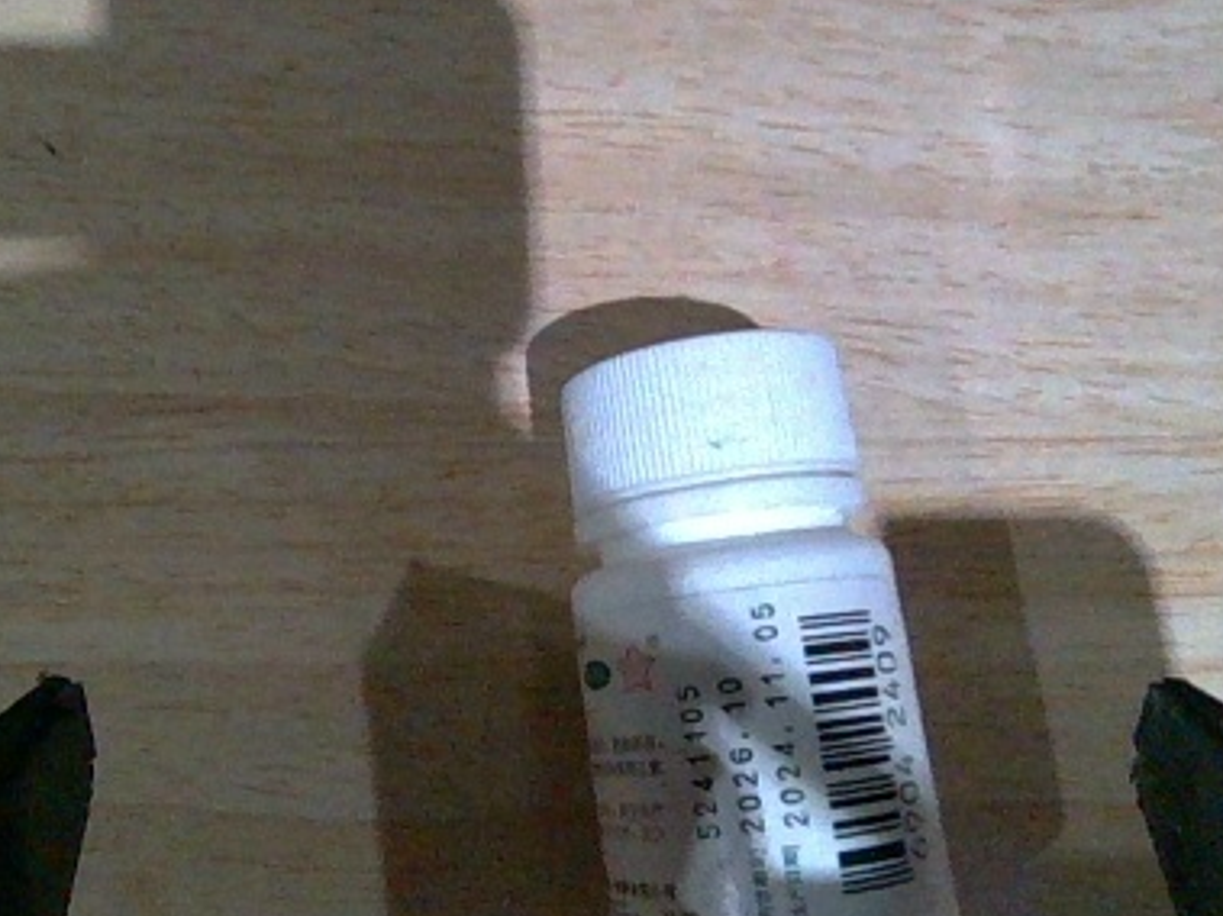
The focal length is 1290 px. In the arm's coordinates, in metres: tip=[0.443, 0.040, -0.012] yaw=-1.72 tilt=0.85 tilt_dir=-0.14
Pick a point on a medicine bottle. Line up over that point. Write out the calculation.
Medicine bottle: at (759, 753)
Where the gripper would land: (591, 743)
Gap right in the image: about 0.013 m
Gap up in the image: about -0.001 m
Image right, in the arm's axes = (cos(yaw), sin(yaw)) = (cos(-1.72), sin(-1.72)) = (-0.149, -0.989)
Image up, in the arm's axes = (-sin(yaw), cos(yaw)) = (0.989, -0.149)
Move = gap right * image right + gap up * image up = 0.013 * (-0.149, -0.989) + (-0.001) * (0.989, -0.149) = (-0.003, -0.013) m
New position = tip + move = (0.443, 0.040) + (-0.003, -0.013) = (0.440, 0.027) m
Distance to move = sqrt((-0.003)^2 + (-0.013)^2) = 0.013 m
Lined up before the move (within 0.02 m)? 0.013 < 0.02, so yes
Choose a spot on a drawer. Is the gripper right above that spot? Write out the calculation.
Drawer: at (111, 140)
Where the gripper would land: (591, 743)
Gap right in the image: about -0.052 m
Gap up in the image: about 0.066 m
Image right, in the arm's axes = (cos(yaw), sin(yaw)) = (cos(-1.72), sin(-1.72)) = (-0.149, -0.989)
Image up, in the arm's axes = (-sin(yaw), cos(yaw)) = (0.989, -0.149)
Move = gap right * image right + gap up * image up = -0.052 * (-0.149, -0.989) + 0.066 * (0.989, -0.149) = (0.073, 0.042) m
New position = tip + move = (0.443, 0.040) + (0.073, 0.042) = (0.516, 0.082) m
Distance to move = sqrt(0.073^2 + 0.042^2) = 0.084 m
Lined up (within 0.02 m)? 0.084 >= 0.02, so no
